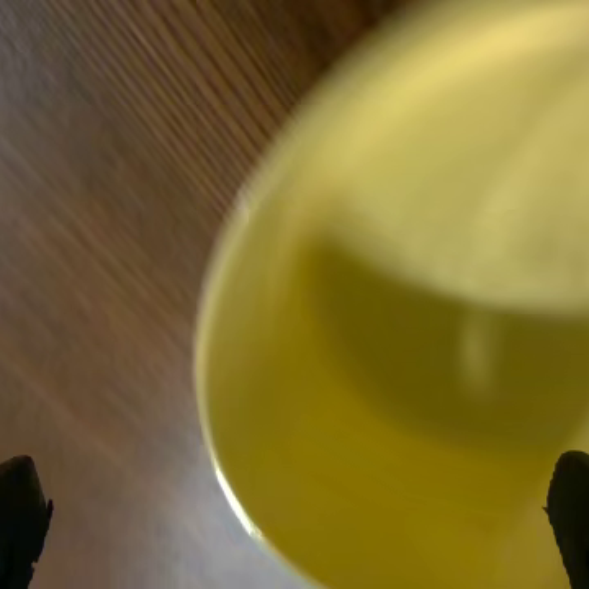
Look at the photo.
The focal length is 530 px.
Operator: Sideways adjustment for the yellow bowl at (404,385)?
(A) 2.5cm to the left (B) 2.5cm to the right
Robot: (B) 2.5cm to the right
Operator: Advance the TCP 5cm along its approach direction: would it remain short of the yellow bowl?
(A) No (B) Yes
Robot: (A) No
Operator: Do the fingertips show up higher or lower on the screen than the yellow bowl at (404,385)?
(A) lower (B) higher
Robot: (A) lower
